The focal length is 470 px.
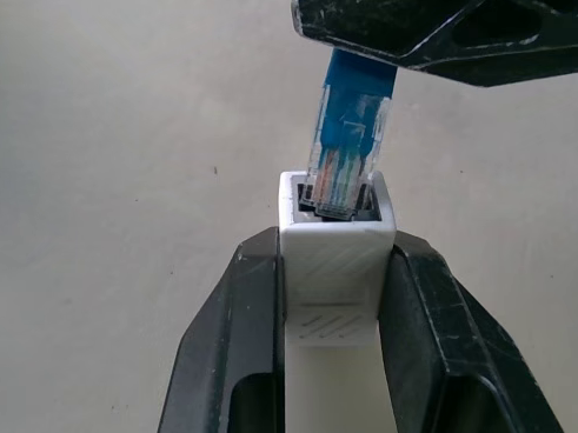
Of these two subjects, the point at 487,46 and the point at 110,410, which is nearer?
the point at 487,46

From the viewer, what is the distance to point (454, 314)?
0.068m

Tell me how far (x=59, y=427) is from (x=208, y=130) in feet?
0.272

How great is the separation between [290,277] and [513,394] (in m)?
0.042

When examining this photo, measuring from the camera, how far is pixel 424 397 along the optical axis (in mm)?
64

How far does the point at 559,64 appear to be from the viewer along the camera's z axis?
2.54 inches

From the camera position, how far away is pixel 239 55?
148 mm

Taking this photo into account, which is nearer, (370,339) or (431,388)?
(431,388)

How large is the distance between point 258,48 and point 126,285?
86 mm

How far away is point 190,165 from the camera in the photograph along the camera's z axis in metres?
0.128

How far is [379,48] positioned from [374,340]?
0.189ft

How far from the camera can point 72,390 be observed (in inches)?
3.93

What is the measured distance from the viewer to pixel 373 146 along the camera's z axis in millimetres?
78

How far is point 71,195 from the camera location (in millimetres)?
119

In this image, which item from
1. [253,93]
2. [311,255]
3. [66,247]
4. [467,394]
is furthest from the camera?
[253,93]

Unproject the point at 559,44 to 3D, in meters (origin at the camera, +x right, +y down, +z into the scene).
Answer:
(0.037, -0.023, 0.062)

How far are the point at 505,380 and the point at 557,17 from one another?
0.048m

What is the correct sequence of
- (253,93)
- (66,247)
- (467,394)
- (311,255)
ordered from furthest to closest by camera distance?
(253,93), (66,247), (311,255), (467,394)

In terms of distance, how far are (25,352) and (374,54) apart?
95 mm

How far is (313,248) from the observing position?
0.083 meters

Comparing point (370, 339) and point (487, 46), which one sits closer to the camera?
point (487, 46)

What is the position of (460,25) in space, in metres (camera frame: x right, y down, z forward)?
(0.024, -0.026, 0.064)

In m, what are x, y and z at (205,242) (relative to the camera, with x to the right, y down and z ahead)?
(-0.021, 0.007, 0.118)
